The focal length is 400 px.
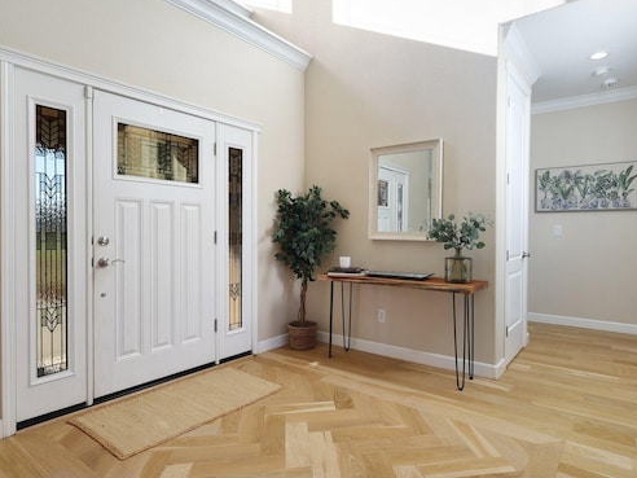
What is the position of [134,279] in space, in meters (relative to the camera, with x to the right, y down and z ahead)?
(-1.24, 0.27, 2.83)

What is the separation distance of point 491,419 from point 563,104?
371cm

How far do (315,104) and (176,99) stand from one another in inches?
55.2

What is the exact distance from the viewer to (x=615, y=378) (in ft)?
9.30

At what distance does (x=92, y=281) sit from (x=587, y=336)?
174 inches

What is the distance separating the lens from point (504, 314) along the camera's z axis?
3.01 m

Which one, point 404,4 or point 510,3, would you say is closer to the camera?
point 510,3

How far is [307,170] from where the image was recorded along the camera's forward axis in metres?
4.03

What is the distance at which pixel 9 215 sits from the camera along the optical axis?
2270 mm

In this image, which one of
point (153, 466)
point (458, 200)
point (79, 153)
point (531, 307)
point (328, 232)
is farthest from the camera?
point (531, 307)

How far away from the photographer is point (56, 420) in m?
2.42

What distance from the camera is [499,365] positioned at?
292cm

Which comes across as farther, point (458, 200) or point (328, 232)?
point (328, 232)

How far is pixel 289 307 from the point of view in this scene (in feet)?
13.1

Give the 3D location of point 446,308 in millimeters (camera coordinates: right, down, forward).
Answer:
(1019, 556, 3127)

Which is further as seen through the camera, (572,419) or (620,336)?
(620,336)

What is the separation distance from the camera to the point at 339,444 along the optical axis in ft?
6.82

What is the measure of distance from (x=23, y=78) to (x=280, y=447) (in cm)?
240

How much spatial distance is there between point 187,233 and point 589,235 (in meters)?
4.13

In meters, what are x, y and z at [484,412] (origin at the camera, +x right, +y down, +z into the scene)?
(1.01, 1.05, 2.37)

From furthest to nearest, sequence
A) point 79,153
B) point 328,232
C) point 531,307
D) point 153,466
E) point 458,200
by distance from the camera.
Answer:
point 531,307 > point 328,232 > point 458,200 > point 79,153 > point 153,466

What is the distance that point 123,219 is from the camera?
2.76m

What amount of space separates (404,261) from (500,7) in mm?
2015
